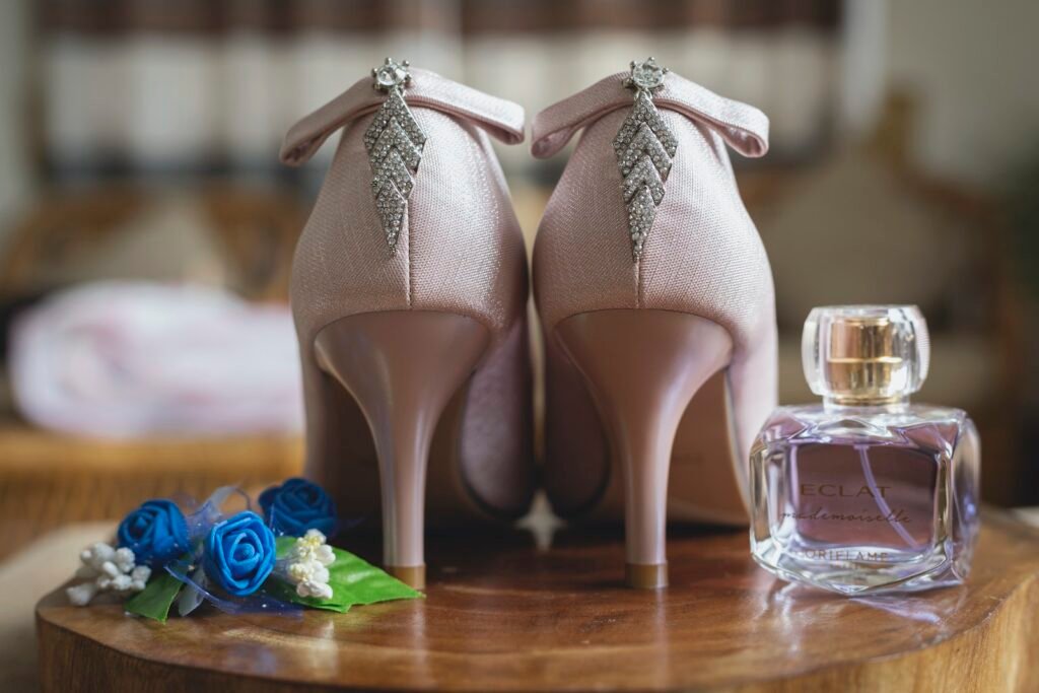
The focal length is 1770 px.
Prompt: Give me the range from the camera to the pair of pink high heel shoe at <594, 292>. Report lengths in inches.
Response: 20.2 in

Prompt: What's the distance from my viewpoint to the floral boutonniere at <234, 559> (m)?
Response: 0.504 m

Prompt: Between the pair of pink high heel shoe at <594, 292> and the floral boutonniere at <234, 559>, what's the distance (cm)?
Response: 12.9 cm

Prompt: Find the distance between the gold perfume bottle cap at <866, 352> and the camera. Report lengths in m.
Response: 0.537 m

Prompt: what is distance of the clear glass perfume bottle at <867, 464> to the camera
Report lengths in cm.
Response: 51.7 cm

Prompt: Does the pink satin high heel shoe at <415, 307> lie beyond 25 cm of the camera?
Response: Yes

